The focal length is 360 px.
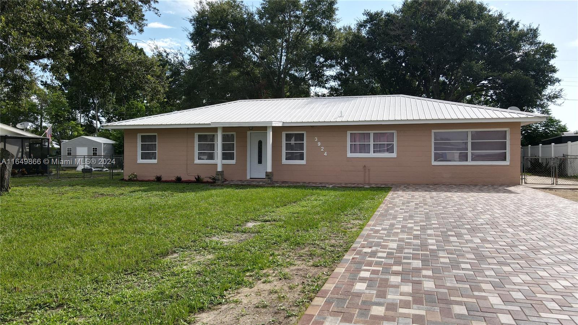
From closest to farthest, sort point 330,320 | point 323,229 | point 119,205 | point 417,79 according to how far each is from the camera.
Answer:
point 330,320, point 323,229, point 119,205, point 417,79

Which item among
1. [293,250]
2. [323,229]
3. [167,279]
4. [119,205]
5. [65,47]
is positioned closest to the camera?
[167,279]

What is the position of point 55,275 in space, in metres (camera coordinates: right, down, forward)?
(-2.54, 1.23, 3.88)

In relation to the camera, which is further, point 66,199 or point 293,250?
point 66,199

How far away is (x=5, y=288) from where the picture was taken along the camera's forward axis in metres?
3.56

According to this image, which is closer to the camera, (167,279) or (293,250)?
(167,279)

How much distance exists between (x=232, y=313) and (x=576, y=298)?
311cm

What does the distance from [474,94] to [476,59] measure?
5988 mm

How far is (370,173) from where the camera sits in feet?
45.8

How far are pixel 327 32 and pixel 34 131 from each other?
32355 millimetres

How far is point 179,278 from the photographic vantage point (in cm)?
379

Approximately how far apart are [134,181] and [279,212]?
10127mm

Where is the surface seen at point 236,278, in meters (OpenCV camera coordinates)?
(-0.56, 1.23, 3.77)

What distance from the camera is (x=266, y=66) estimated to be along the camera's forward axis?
1203 inches

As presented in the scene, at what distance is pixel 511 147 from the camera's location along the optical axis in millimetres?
12820

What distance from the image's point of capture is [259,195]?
983cm

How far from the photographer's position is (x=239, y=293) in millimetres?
3455

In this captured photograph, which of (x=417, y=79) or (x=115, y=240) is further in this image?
(x=417, y=79)

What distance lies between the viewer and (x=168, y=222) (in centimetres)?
649

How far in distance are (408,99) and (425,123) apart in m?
3.86

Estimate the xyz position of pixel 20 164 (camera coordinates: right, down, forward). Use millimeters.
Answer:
(-14642, 98, 19438)

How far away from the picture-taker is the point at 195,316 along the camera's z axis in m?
3.00

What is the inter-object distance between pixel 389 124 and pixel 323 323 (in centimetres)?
1148
